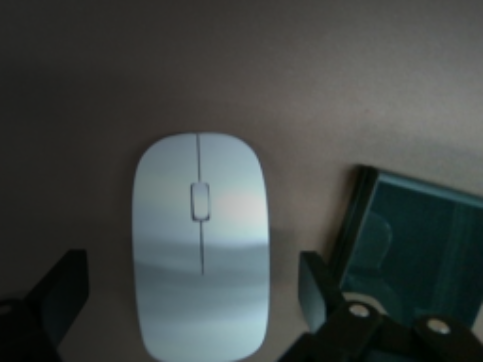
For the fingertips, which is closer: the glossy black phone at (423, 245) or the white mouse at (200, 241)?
the white mouse
